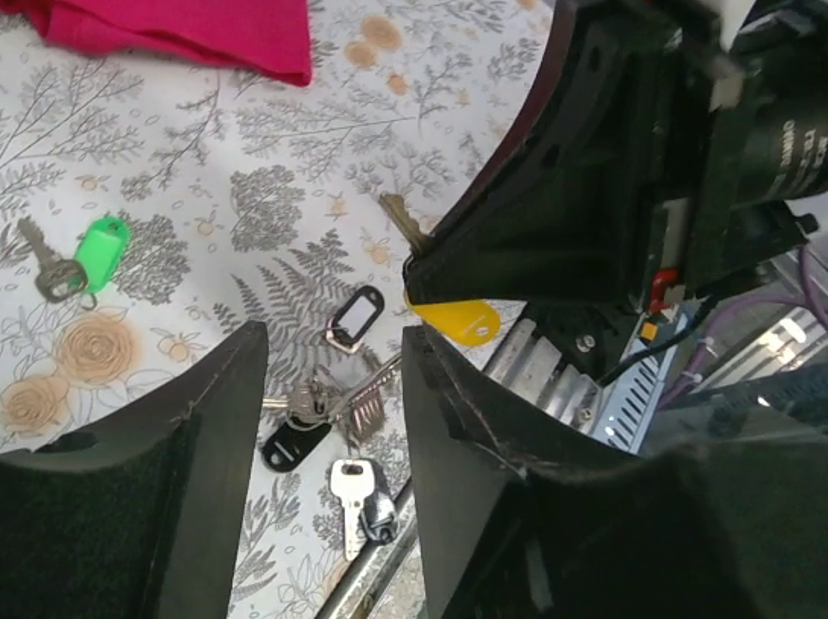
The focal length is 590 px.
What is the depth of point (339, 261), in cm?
40.0
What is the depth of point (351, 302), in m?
0.39
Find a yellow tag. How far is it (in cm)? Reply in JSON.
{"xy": [453, 319], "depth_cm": 24.5}
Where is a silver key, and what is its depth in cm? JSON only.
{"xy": [350, 489], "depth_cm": 33.9}
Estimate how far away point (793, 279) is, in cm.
67.6
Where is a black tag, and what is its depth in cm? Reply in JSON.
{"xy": [286, 446], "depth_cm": 33.3}
